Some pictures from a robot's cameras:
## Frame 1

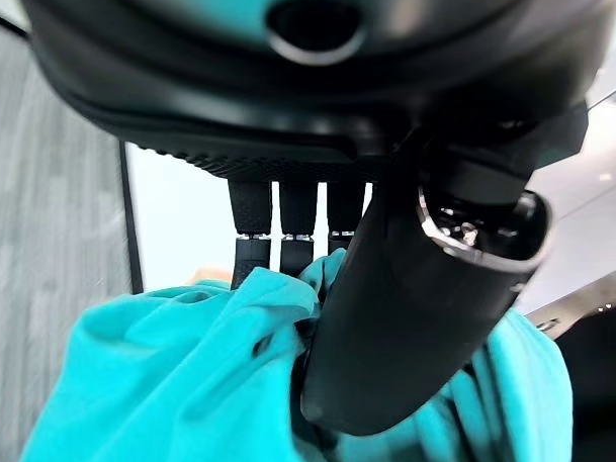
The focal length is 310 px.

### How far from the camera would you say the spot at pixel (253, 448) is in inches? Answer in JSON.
{"answer_in": 2.8}

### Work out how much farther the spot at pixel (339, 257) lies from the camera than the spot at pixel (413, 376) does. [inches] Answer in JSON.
{"answer_in": 1.7}

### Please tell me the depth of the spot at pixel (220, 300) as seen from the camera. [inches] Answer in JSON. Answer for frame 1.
{"answer_in": 3.7}

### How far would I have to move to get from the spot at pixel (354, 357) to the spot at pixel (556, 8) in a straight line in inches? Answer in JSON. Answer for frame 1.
{"answer_in": 2.8}

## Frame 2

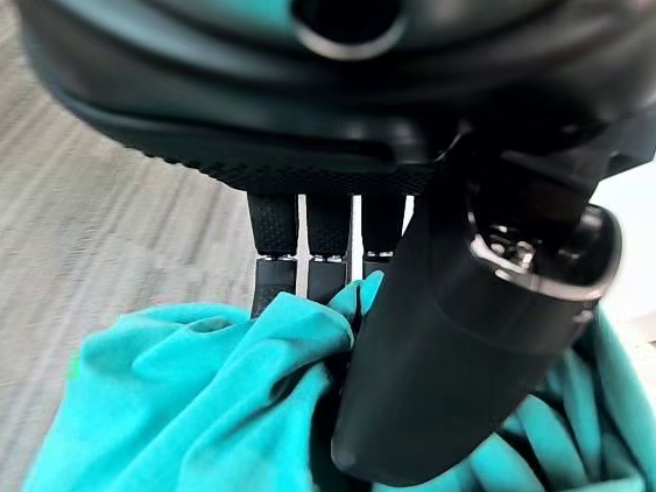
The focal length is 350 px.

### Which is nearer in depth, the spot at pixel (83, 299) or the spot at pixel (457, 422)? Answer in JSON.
{"answer": "spot at pixel (457, 422)"}

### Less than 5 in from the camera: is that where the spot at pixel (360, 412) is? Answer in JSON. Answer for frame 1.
{"answer": true}

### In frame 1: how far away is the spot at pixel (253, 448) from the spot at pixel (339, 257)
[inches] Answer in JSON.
{"answer_in": 2.4}

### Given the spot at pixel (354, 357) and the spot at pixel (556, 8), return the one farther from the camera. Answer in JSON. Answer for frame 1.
{"answer": "spot at pixel (354, 357)"}

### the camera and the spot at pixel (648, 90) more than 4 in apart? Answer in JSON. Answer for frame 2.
{"answer": false}

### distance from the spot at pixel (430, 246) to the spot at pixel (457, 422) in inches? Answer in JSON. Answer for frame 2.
{"answer_in": 1.5}

